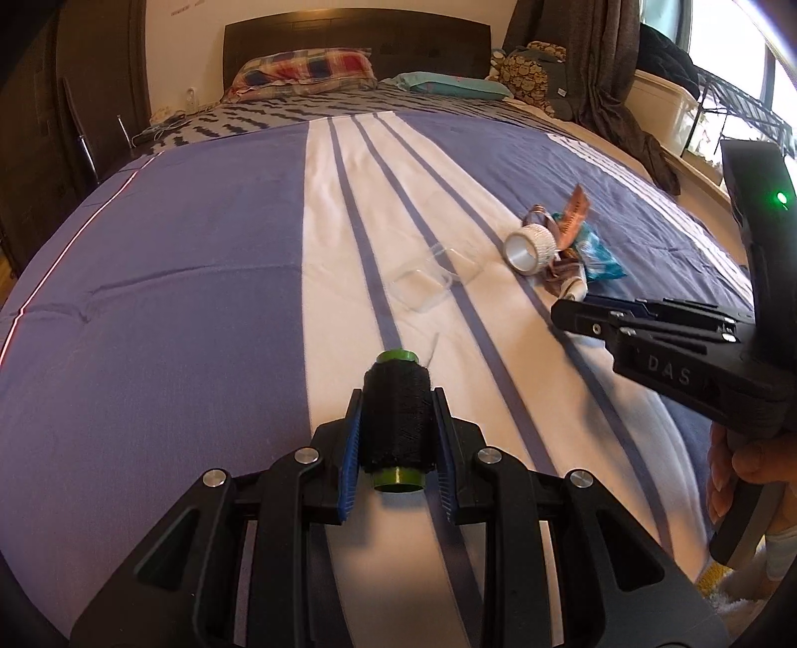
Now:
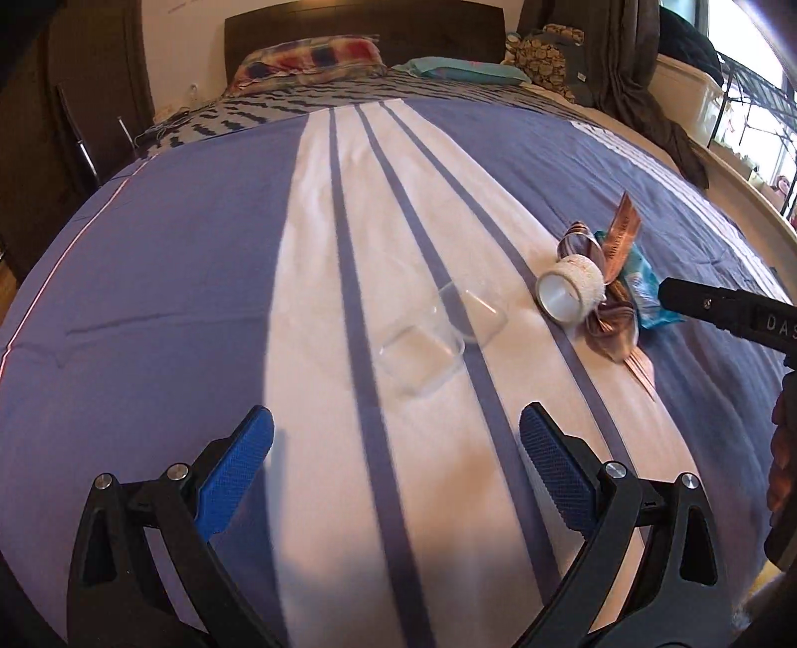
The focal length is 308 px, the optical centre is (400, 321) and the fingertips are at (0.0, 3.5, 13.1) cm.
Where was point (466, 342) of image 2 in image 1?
[453, 279]
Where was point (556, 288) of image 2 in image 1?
[518, 248]
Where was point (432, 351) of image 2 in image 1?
[428, 285]
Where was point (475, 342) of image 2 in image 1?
[459, 280]
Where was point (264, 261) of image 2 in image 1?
[290, 233]
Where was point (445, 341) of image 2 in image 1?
[437, 279]
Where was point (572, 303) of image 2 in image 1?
[530, 258]
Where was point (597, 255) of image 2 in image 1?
[553, 228]
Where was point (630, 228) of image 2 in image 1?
[581, 210]
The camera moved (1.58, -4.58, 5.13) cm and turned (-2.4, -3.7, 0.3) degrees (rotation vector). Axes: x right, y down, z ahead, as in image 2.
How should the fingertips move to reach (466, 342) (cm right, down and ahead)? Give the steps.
Match in image 1: (453, 279)
Lens distortion: small
Without the rotation = (453, 279) rotated by (2.4, 3.7, -0.3) degrees = (474, 265)
Parallax in y = 265 - 342 = -77 px
Pixels from centre = 265 - 321 = -56 px
Depth = (focal length × move down - pixels from centre × move ahead) / parallax = (308 × (-4.58) - (-56) × 5.13) / (-77) = (-1410.64 - (-287.28)) / (-77) = -1123.36 / (-77) = 14.6 cm
Right of the camera = (x - centre x) × depth / focal length = (466 - 400) × 14.6 / 308 = 3.1 cm
Down from the camera = (y - centre y) × depth / focal length = (342 - 321) × 14.6 / 308 = 1.0 cm
Offset = (right, down, depth) - fingertips = (3.1, 1.0, 14.6) - (0.0, 3.5, 13.1) = (3.1, -2.5, 1.5) cm
Between the fingers? no
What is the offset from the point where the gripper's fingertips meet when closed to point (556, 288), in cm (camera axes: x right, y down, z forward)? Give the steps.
Match in image 1: (518, 248)
Lens distortion: too large to triangulate
Estimated depth ≈ 14.5 cm
Right of the camera ≈ 8.1 cm
Down from the camera ≈ -1.7 cm
Offset = (right, down, depth) - fingertips = (8.1, -1.7, 14.5) - (0.0, 3.5, 13.1) = (8.1, -5.2, 1.4) cm
Between the fingers? no
